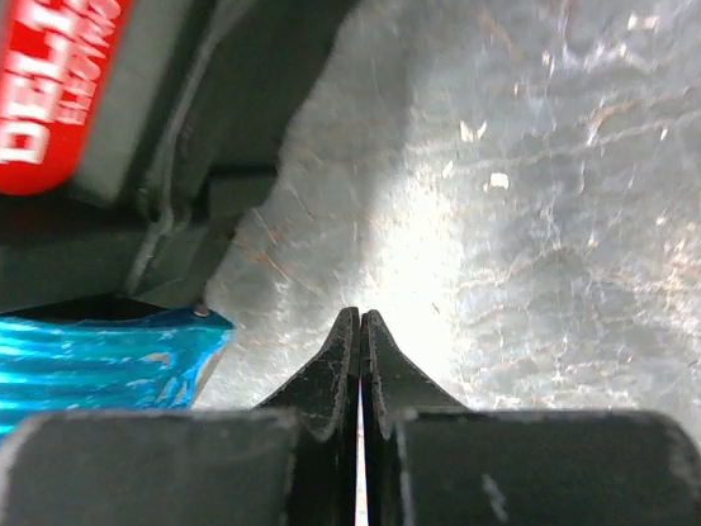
depth gap point [515, 121] vs point [143, 113]:
6.3cm.
depth gap point [424, 65] vs point [12, 110]:
9.8cm.
dist point [633, 363] to point [501, 344]:
5.5cm.
point [501, 344] distance from viewpoint:
22.7cm.
camera-to-point [633, 363] distance:
20.3cm.
measured depth of point [410, 17]:
21.5cm.
true distance point [410, 17] to point [424, 65]:
2.2cm.
true distance point [12, 110] to point [515, 121]:
17.4cm.
